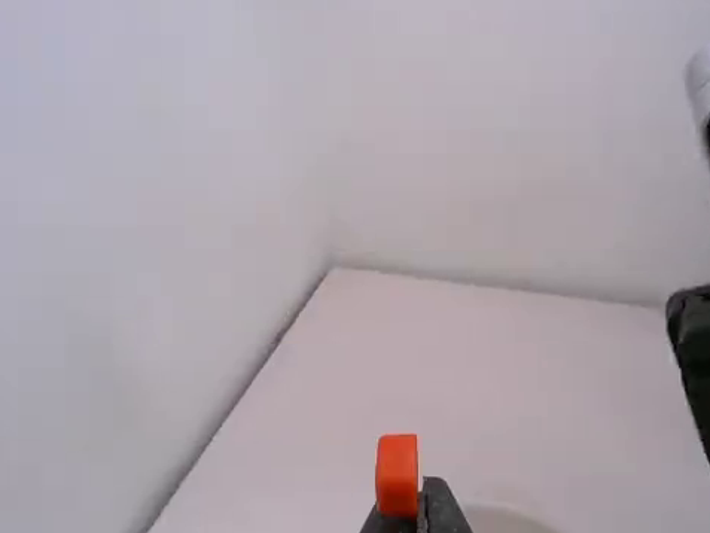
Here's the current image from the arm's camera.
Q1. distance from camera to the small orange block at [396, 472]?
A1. 2.9 inches

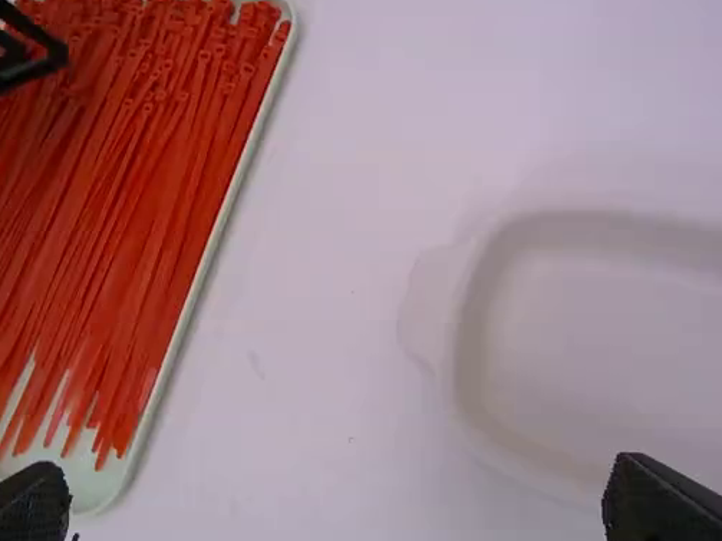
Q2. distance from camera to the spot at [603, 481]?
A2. 11.0 inches

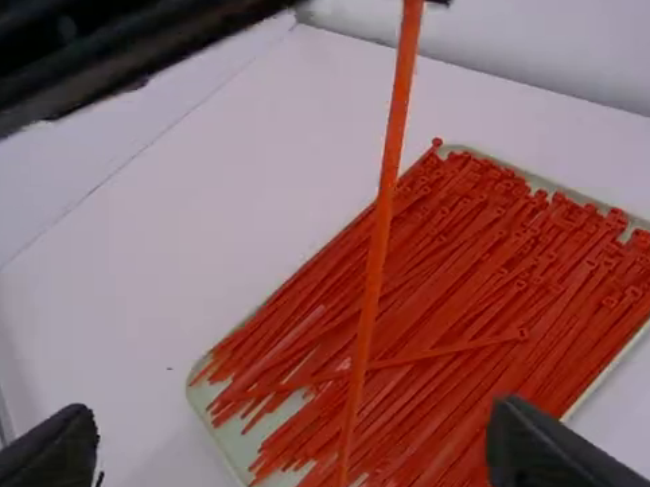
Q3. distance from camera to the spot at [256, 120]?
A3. 29.0 inches

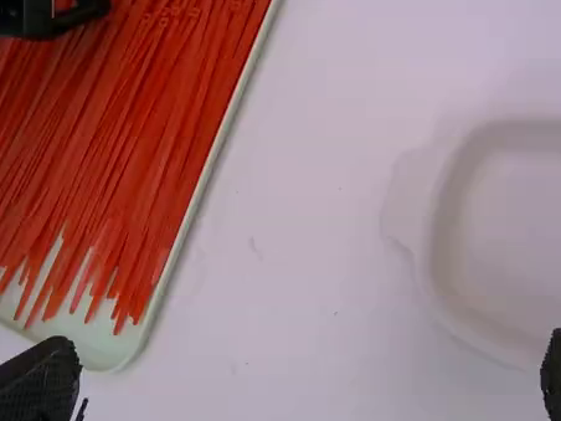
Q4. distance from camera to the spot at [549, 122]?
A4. 10.7 inches

